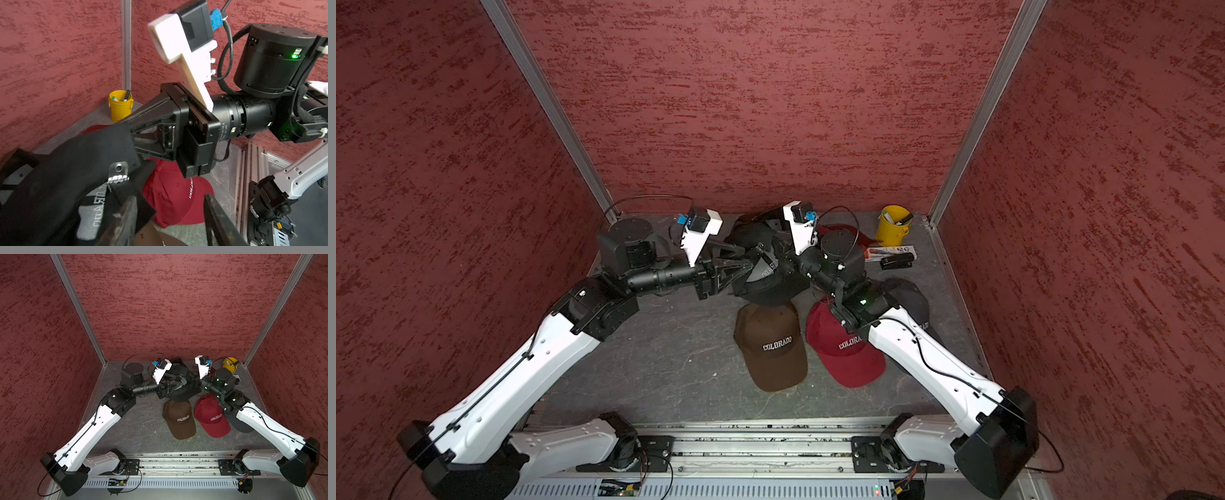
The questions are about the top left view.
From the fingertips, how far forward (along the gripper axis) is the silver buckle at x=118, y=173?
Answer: 3.8 centimeters
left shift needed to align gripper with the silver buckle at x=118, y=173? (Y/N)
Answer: Y
